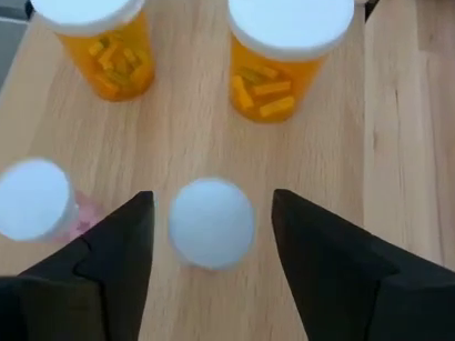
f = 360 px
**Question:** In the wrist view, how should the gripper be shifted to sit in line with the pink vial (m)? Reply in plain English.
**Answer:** 0.053 m left and 0.002 m down to line up with the pink vial.

